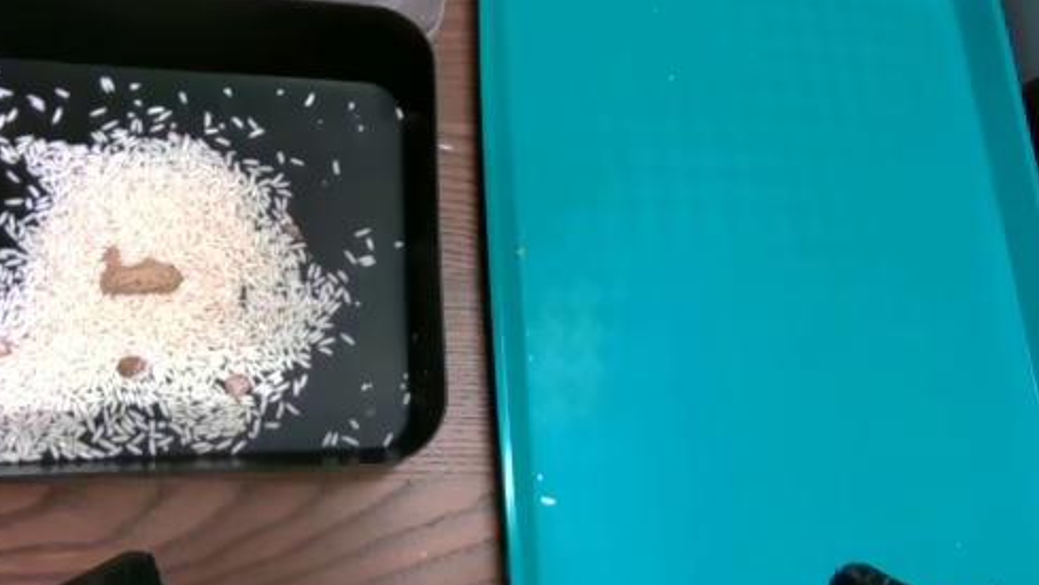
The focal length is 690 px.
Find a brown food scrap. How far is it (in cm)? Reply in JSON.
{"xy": [151, 277], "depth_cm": 27.0}
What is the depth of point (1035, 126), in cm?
38.6
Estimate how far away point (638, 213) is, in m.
0.326
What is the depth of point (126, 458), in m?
0.260
